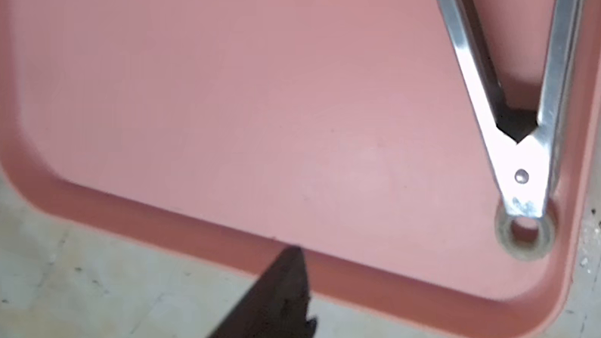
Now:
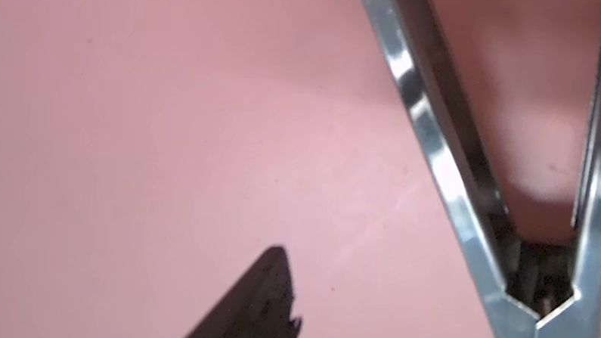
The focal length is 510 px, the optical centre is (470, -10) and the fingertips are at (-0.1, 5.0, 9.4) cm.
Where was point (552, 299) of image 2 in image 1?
[525, 133]
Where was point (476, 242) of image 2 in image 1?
[477, 90]
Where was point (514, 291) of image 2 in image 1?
[501, 128]
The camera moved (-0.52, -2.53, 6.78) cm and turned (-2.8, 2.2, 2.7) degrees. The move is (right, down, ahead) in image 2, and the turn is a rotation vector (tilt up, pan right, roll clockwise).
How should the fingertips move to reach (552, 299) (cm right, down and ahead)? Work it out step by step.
Match in image 1: (525, 133)
Lens distortion: small
Corrected for the turn = (525, 133) rotated by (2.8, -2.2, -2.7) degrees = (511, 104)
Disparity in y = 104 - 299 = -195 px
Pixels from centre = 104 - (-10) = 114 px
Depth = (focal length · move down - pixels from centre · move ahead) / disparity = (510 · (-2.53) - 114 · 6.78) / (-195) = (-1290.3 - 772.92) / (-195) = -2063.22 / (-195) = 10.6 cm
Right of the camera ≈ 1.7 cm
Down from the camera ≈ 6.0 cm
Offset = (right, down, depth) - fingertips = (1.7, 6.0, 10.6) - (-0.1, 5.0, 9.4) = (1.8, 1.0, 1.2) cm
Between the fingers? maybe
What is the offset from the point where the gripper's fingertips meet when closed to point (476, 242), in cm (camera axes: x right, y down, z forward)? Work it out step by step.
Match in image 1: (477, 90)
Lens distortion: small
Corrected for the turn = (477, 90) rotated by (2.8, -2.2, -2.7) degrees = (462, 64)
Disparity in y = 64 - 242 = -178 px
Pixels from centre = 64 - (-10) = 74 px
Depth = (focal length · move down - pixels from centre · move ahead) / disparity = (510 · (-2.53) - 74 · 6.78) / (-178) = (-1290.3 - 501.72) / (-178) = -1792.02 / (-178) = 10.1 cm
Right of the camera ≈ 0.1 cm
Down from the camera ≈ 4.7 cm
Offset = (right, down, depth) - fingertips = (0.1, 4.7, 10.1) - (-0.1, 5.0, 9.4) = (0.2, -0.3, 0.7) cm
Between the fingers? maybe
